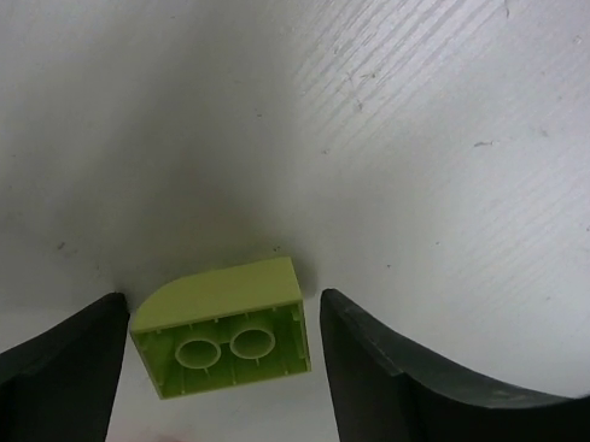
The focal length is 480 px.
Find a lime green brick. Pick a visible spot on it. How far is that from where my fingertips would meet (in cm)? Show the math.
Where the fingertips would meet: pixel (223, 301), depth: about 14.9 cm
Lime green brick: pixel (226, 339), depth: about 13.0 cm
Ahead = object depth - fingertip depth = 13.0 - 14.9 = -1.9 cm
Right of the fingertips: about 0.1 cm
Down from the fingertips: about 0.8 cm
Straight-line distance = sqrt(ahead^2 + right^2 + down^2) = sqrt((-1.9)^2 + 0.1^2 + 0.8^2) = 2.1 cm
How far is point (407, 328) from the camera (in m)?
0.172
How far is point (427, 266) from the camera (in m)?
0.157
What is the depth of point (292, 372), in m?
0.141
